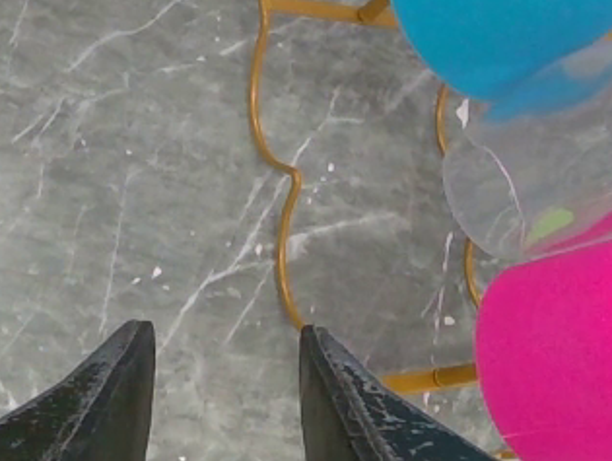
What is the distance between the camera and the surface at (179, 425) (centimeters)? The depth is 40.0 cm.
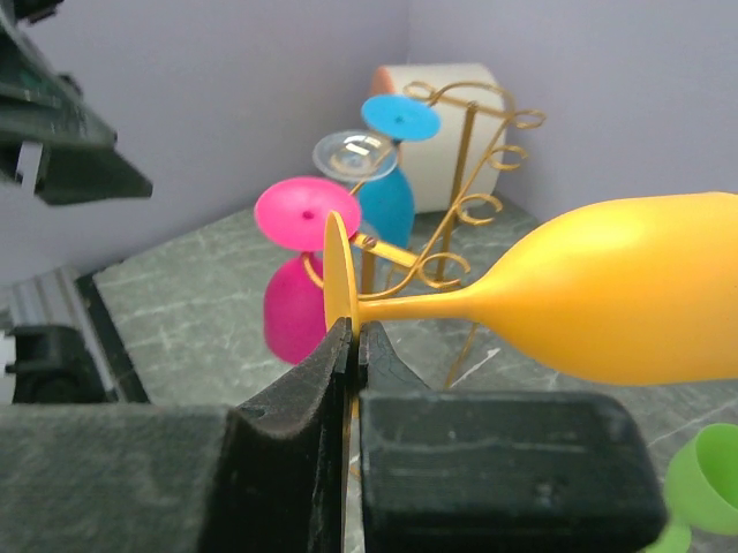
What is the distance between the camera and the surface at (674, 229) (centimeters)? The depth is 16.6 cm.
